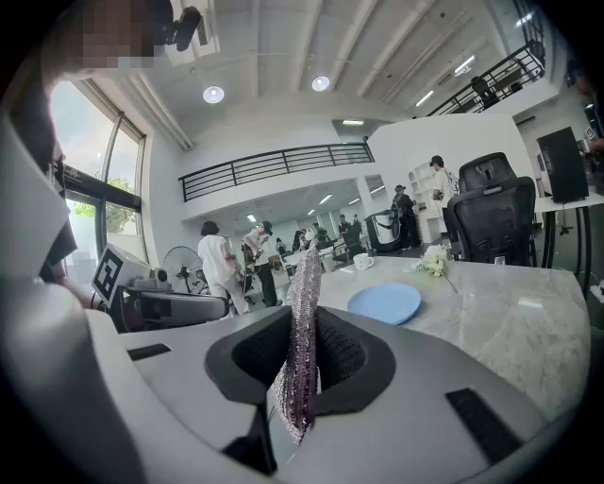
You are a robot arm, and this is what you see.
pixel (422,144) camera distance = 2.53m
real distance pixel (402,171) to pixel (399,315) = 4.38m
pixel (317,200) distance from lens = 4.88m
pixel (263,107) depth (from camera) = 3.52m
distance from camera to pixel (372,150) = 4.17m
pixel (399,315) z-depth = 0.36m
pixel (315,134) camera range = 3.96m
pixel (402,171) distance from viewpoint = 3.34m
